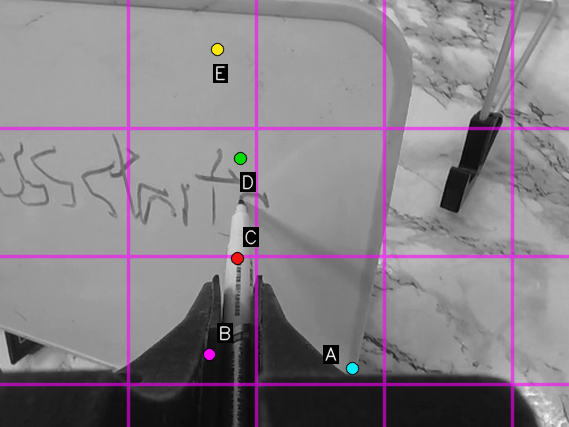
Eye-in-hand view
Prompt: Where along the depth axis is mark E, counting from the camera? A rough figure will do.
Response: 16 cm

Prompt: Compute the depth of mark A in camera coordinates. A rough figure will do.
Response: 24 cm

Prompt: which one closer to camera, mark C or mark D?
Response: mark C

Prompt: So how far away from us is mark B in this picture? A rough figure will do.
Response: 9 cm

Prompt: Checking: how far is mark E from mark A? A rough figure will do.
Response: 18 cm

